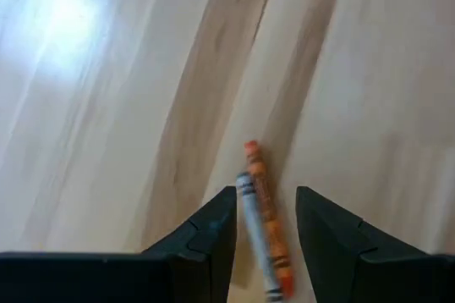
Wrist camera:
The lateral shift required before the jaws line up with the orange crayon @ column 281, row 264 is 1.1 centimetres right.
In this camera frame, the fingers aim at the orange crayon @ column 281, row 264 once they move down.
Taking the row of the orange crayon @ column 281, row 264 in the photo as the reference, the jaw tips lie above it.
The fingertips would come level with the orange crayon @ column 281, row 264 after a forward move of 3.2 centimetres.
